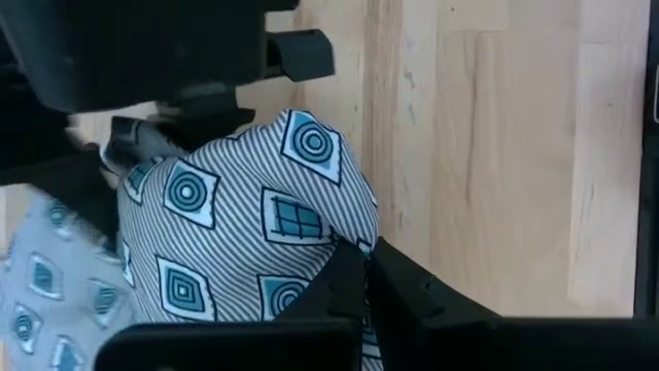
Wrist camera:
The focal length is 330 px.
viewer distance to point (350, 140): 22 centimeters
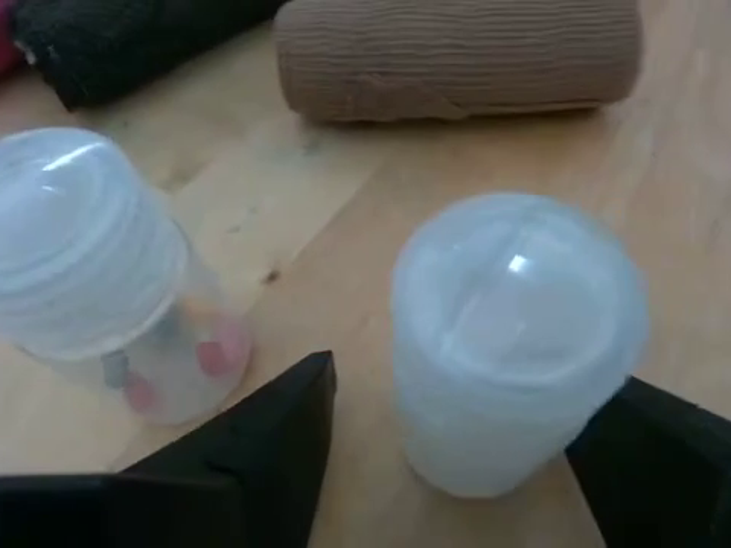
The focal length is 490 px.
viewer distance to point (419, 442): 9 centimeters
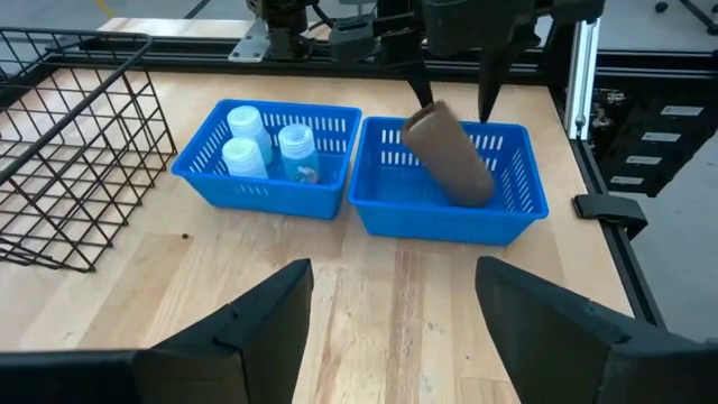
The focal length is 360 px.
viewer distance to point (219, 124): 37 centimeters
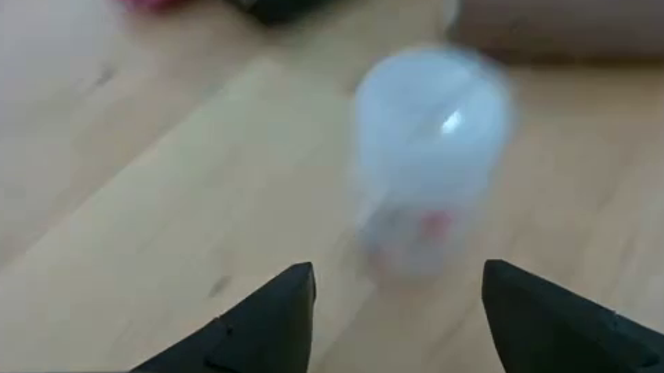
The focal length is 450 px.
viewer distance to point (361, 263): 14 centimeters
